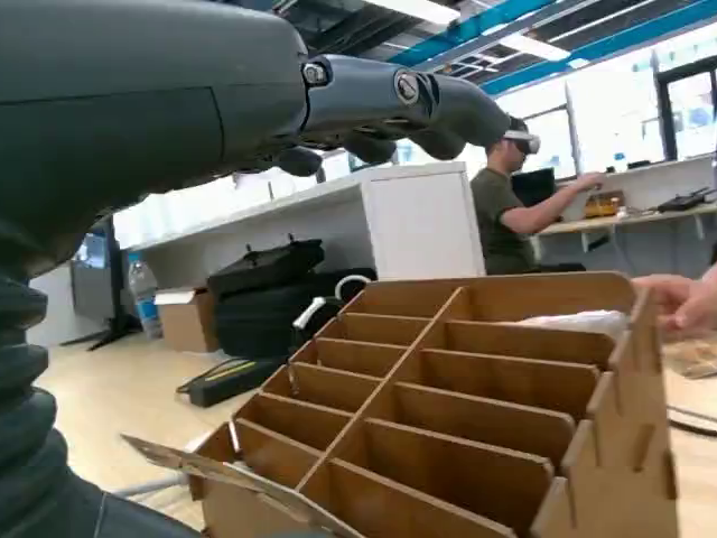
What's the distance from my viewpoint to the spot at pixel (599, 362)? Use mm. Around 195 mm.
What's the 3D distance the white card seen at (568, 321) to the spot at pixel (493, 513)? Use mm. Estimated: 94 mm.
Distance of the spot at pixel (353, 469) from the lens? Use mm. Estimated at 197 mm.
depth of the white card seen at (568, 321)
Use mm. Around 220 mm.
